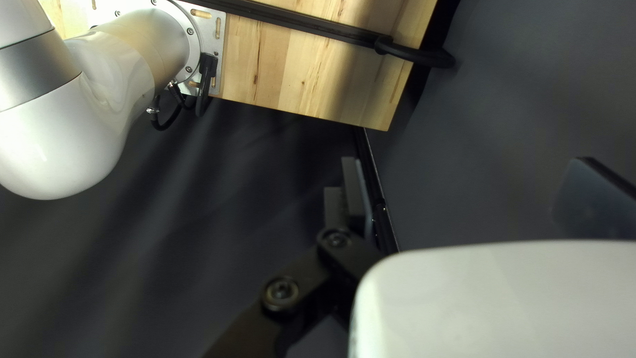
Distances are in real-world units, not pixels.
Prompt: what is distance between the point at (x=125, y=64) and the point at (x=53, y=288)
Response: approx 477 mm

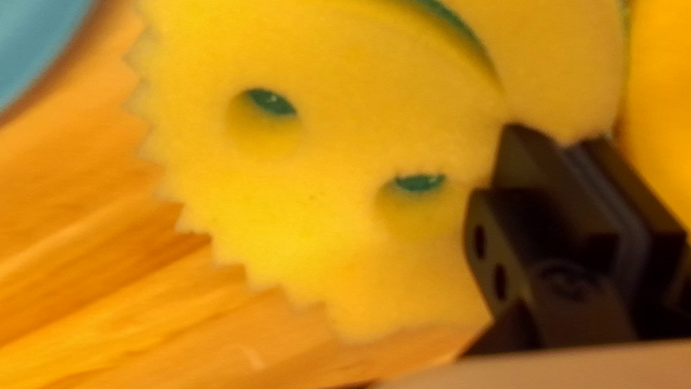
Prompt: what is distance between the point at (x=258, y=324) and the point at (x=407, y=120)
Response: approx 190 mm

